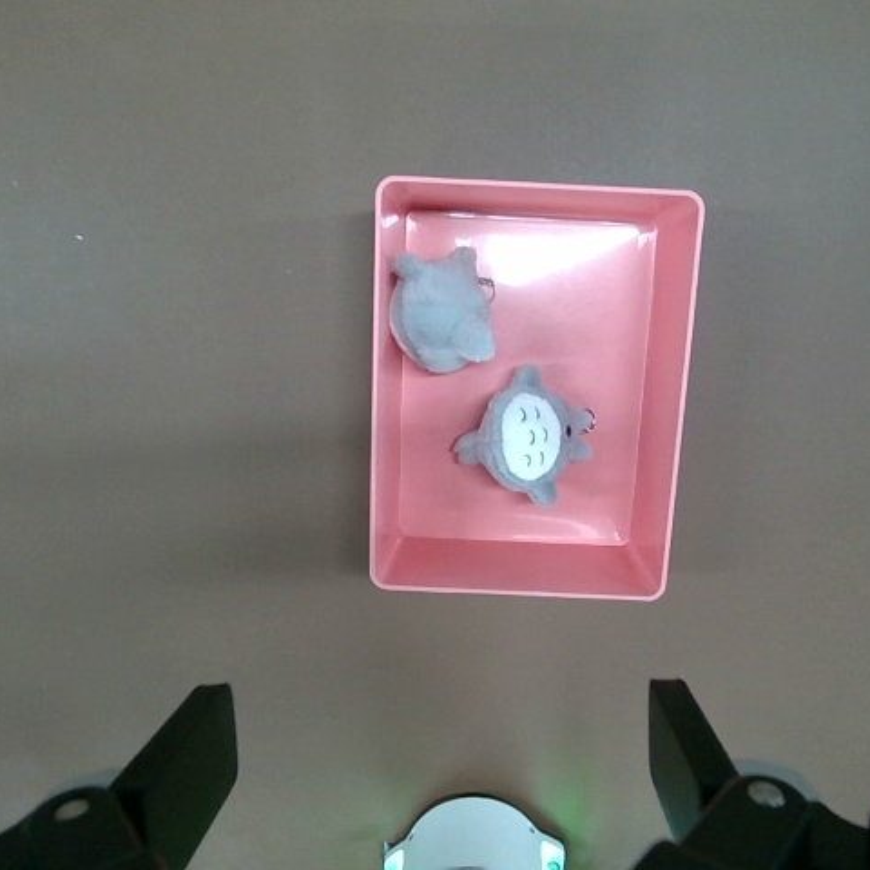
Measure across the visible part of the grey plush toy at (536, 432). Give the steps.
Actual size ≈ 8.7 cm
Edge pixels: (498, 481), (563, 400)
Apparent size = √((563 − 498)² + (481 − 400)²) = 104 px
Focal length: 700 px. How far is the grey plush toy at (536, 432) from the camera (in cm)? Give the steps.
Depth = focal length × actual size / apparent size = 700 × 8.7 / 104 = 58.6 cm
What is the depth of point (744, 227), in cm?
60.6
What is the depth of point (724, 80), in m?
0.582
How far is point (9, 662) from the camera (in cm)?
69.3
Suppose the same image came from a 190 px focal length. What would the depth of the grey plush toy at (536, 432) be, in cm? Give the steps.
Depth = focal length × actual size / apparent size = 190 × 8.7 / 104 = 15.9 cm
